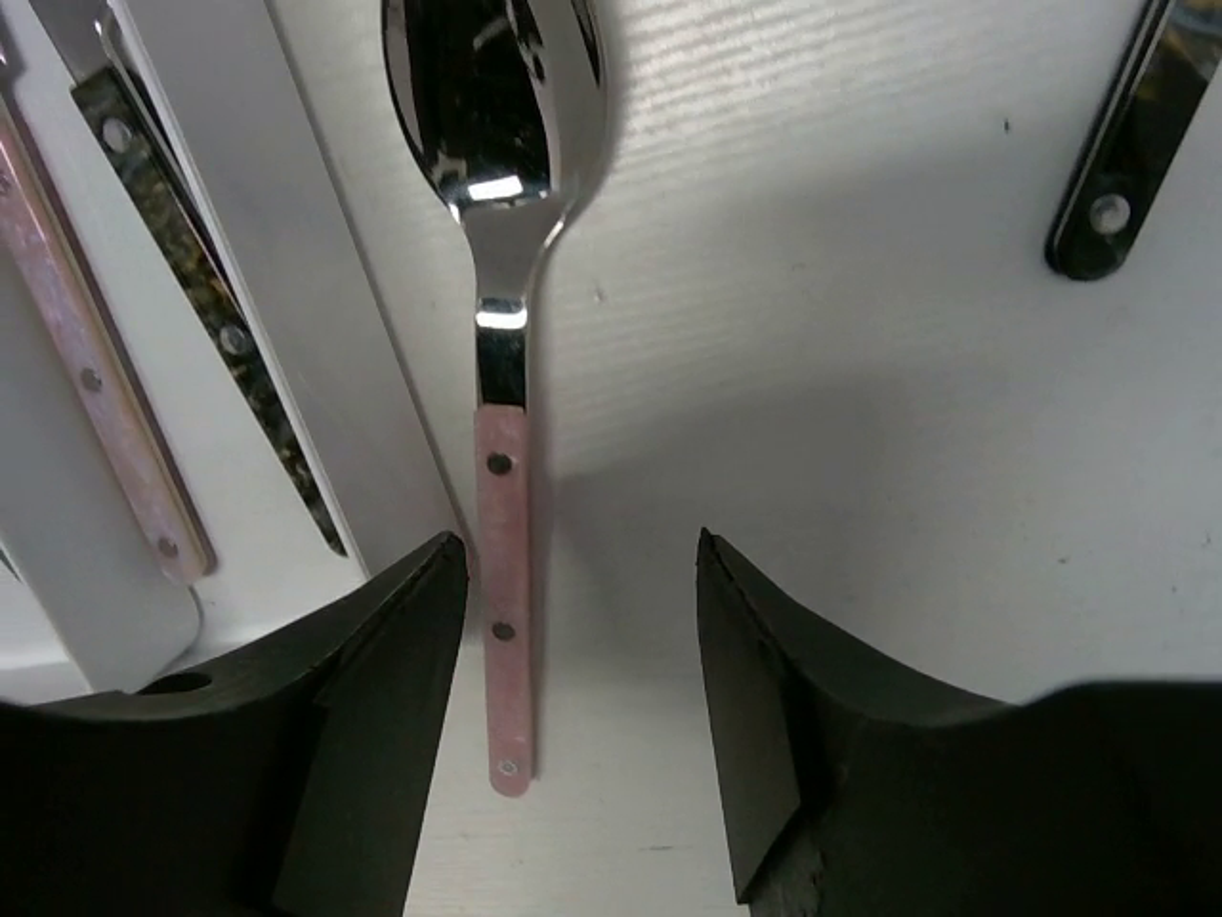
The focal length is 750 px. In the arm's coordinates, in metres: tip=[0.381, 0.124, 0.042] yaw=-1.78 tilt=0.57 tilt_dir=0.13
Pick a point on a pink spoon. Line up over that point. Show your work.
Pink spoon: pixel (501, 516)
Where the gripper would land: (610, 499)
Offset right in the picture ≈ -0.026 m
Offset up in the picture ≈ -0.004 m
Picture right, in the arm's axes = (cos(yaw), sin(yaw)) = (cos(-1.78), sin(-1.78)) = (-0.208, -0.978)
Picture up, in the arm's axes = (-sin(yaw), cos(yaw)) = (0.978, -0.208)
Move = offset right * picture right + offset up * picture up = -0.026 * (-0.208, -0.978) + (-0.004) * (0.978, -0.208) = (0.001, 0.026) m
Goal = tip + move = (0.381, 0.124) + (0.001, 0.026) = (0.382, 0.150) m
Distance to move = sqrt(0.001^2 + 0.026^2) = 0.026 m
Lined up before moving (within 0.02 m)? 0.026 >= 0.02, so no
